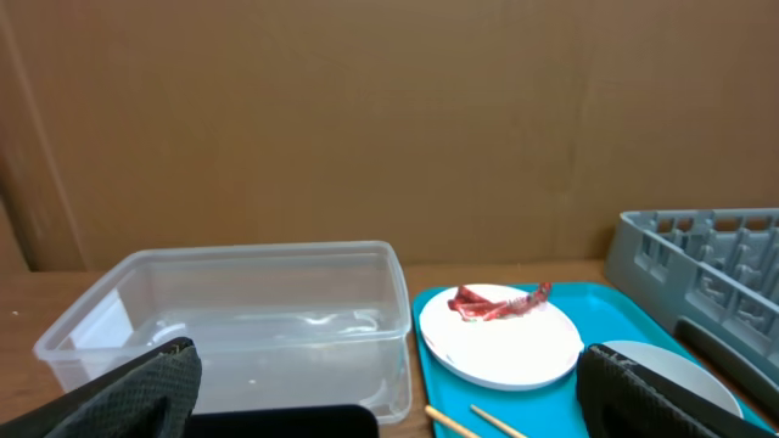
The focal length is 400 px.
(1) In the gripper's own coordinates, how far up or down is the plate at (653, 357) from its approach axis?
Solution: 23.0 cm down.
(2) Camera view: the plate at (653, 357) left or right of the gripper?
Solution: Right.
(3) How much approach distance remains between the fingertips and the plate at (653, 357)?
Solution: 22.9 cm.
